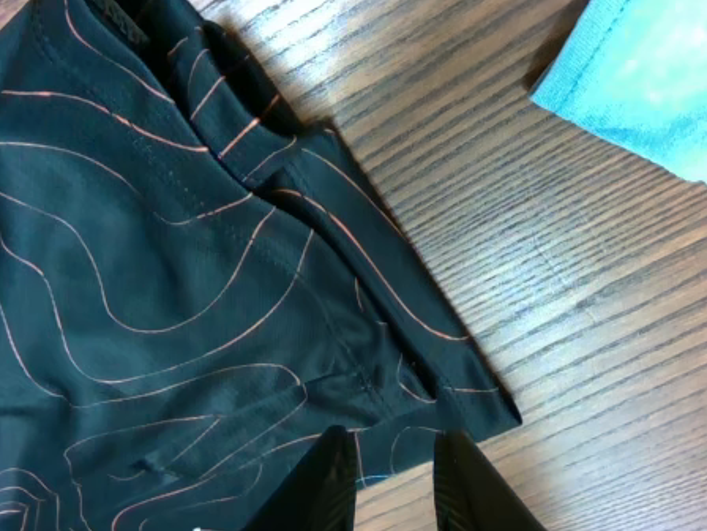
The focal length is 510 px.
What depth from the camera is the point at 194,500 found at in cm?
23.8

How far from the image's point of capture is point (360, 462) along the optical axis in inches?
8.54

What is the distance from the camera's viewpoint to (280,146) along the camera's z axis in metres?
0.151

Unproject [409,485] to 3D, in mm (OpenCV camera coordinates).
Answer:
(26, 99, 228)

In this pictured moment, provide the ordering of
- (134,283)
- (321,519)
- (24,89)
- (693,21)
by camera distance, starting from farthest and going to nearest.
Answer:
1. (134,283)
2. (24,89)
3. (693,21)
4. (321,519)

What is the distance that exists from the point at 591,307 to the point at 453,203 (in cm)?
6.5

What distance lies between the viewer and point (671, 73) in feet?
0.439

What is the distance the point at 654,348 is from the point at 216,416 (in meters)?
0.172

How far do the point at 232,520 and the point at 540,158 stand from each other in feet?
0.693

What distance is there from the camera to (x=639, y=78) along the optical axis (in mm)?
135

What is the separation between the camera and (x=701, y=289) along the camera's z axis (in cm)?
17.0

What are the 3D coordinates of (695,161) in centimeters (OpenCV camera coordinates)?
(10.2, -3.1, 14.4)

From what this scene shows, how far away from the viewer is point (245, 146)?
0.151 metres

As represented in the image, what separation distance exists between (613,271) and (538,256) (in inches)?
1.07

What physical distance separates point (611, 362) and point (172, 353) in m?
0.165

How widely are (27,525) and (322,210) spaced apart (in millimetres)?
221

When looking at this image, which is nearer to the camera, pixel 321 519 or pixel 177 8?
pixel 321 519

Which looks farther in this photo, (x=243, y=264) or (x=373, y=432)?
(x=373, y=432)

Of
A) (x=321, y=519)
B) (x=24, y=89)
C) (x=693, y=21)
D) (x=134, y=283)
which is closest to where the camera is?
(x=321, y=519)

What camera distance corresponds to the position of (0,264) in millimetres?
179

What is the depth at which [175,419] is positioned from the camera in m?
0.210

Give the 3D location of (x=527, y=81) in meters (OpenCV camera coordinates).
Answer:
(0.050, -0.052, 0.142)

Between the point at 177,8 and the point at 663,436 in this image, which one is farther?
the point at 663,436
